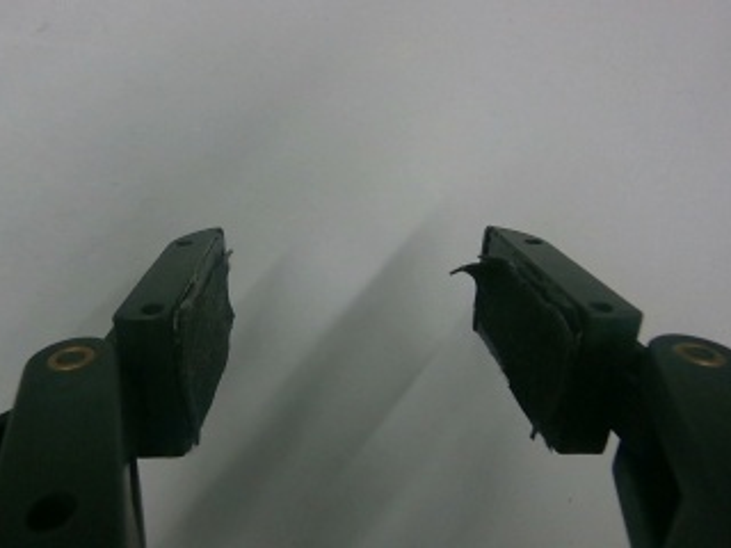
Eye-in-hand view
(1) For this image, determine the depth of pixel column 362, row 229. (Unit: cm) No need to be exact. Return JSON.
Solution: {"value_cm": 12}
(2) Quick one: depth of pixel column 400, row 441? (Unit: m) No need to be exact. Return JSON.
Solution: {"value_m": 0.11}
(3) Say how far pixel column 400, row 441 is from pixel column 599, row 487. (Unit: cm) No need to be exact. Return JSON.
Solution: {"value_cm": 5}
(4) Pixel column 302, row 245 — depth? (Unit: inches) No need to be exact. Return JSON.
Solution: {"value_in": 5}
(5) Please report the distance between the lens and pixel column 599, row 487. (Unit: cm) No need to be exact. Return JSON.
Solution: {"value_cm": 12}
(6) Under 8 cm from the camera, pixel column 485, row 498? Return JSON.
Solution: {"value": false}
